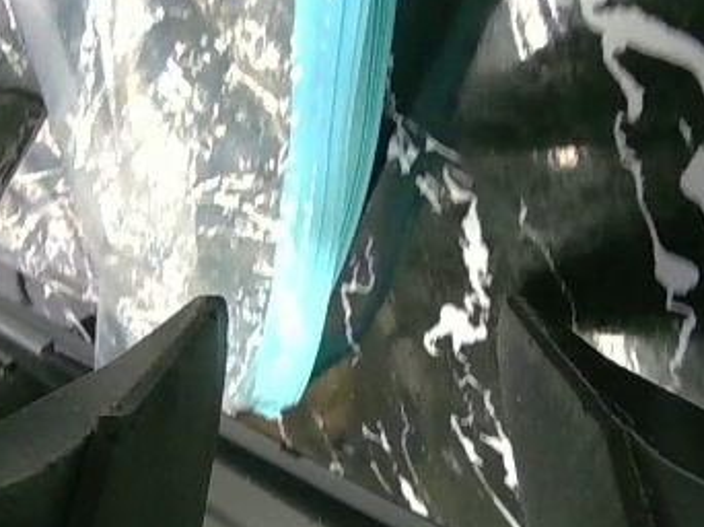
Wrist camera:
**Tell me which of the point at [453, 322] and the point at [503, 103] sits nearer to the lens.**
the point at [503, 103]

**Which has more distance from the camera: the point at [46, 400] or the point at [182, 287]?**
the point at [182, 287]

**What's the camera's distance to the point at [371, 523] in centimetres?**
28.0 cm

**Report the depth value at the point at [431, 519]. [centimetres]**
23.3 cm

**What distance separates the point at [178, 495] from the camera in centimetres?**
11.4 cm

